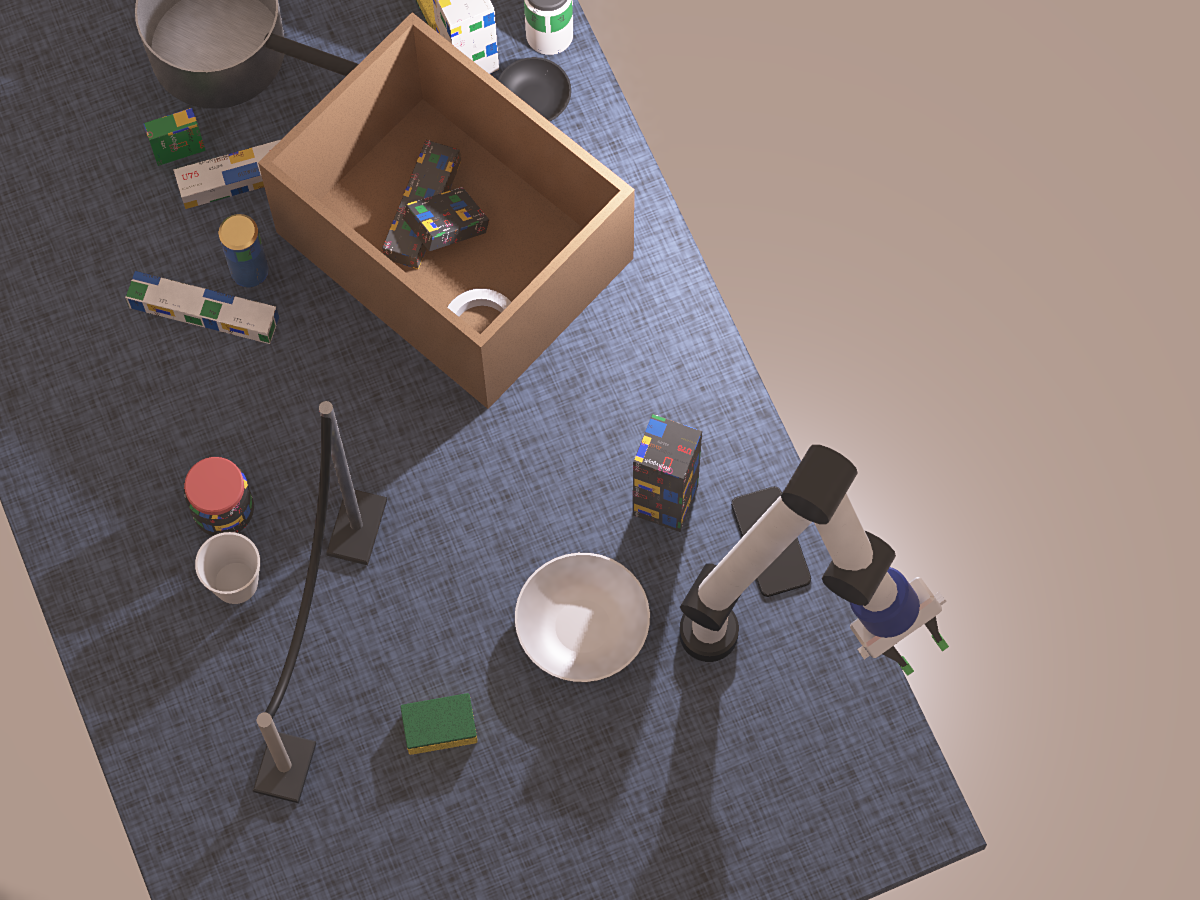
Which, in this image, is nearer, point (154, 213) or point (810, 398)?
point (154, 213)

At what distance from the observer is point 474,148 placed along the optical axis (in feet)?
13.293

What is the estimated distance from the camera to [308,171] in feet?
12.876

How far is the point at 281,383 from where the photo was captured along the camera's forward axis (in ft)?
12.899

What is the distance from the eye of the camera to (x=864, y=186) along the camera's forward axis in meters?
5.061

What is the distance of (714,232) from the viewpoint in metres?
5.032

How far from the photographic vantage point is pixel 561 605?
3.814 meters

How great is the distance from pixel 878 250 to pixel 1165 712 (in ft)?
3.097

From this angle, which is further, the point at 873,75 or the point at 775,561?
the point at 873,75

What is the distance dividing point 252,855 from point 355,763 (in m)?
0.177

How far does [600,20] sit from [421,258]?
1324mm

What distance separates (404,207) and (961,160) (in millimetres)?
1437

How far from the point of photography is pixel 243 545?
12.418ft

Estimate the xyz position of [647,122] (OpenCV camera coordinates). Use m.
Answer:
(0.084, -0.582, 5.108)

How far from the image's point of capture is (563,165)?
3.872 metres

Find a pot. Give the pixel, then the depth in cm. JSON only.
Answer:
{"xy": [221, 48], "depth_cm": 410.8}

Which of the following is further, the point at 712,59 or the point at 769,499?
the point at 712,59

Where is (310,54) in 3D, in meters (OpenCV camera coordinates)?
(-0.399, -0.546, 3.966)
